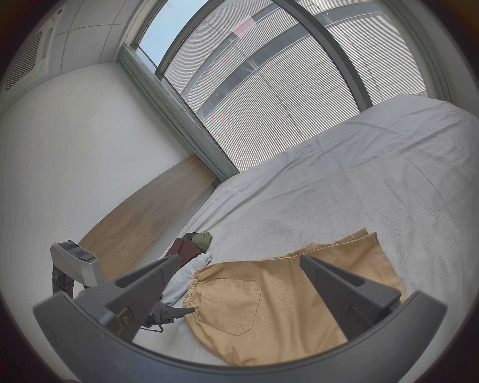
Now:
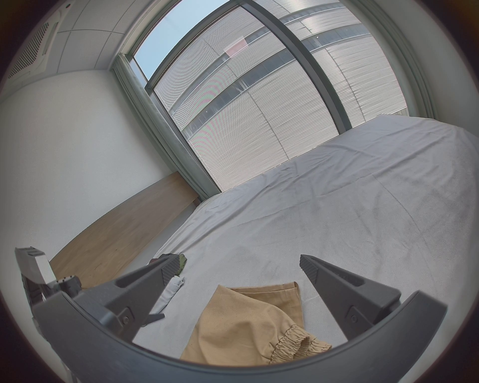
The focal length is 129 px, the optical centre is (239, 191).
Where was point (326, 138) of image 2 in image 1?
[345, 117]
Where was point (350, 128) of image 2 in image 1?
[371, 105]
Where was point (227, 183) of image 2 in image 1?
[244, 163]
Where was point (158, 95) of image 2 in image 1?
[169, 79]
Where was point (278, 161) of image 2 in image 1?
[297, 139]
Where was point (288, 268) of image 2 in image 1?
[324, 237]
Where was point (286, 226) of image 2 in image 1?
[317, 198]
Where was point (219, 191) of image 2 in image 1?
[238, 172]
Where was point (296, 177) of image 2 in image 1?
[320, 153]
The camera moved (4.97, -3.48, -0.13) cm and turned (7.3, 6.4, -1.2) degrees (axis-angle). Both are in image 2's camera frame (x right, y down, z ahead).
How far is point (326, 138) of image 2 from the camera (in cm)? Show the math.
Match in image 1: (345, 117)
Lens distortion: too large to triangulate
Depth by eye ~ 92.6 cm
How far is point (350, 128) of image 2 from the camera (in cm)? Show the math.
Match in image 1: (371, 105)
Lens distortion: too large to triangulate
Depth by eye ~ 73.8 cm
